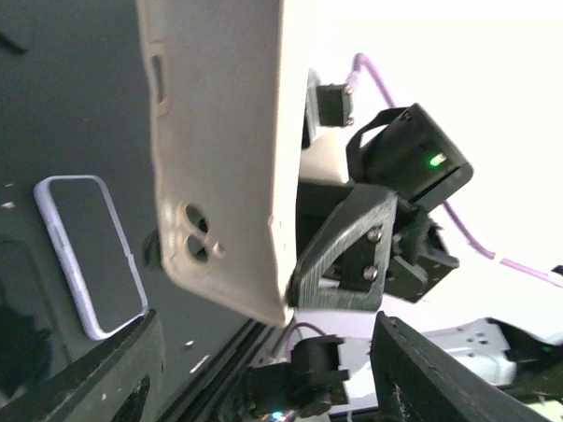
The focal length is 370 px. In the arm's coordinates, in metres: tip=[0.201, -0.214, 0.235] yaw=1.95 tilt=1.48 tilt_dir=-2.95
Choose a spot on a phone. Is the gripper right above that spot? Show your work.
Phone: at (76, 205)
Where the gripper would land: left of the image
Offset right in the image ~ 0.026 m
Offset up in the image ~ 0.212 m
Image right, in the arm's axes = (cos(yaw), sin(yaw)) = (cos(1.95), sin(1.95)) = (-0.370, 0.929)
Image up, in the arm's axes = (-sin(yaw), cos(yaw)) = (-0.929, -0.370)
Move = offset right * image right + offset up * image up = 0.026 * (-0.370, 0.929) + 0.212 * (-0.929, -0.370) = (-0.207, -0.054) m
Goal = tip + move = (0.201, -0.214) + (-0.207, -0.054) = (-0.006, -0.268) m
Distance to move = sqrt((-0.207)**2 + (-0.054)**2) = 0.214 m
Lined up (within 0.02 m)? 0.214 >= 0.02, so no
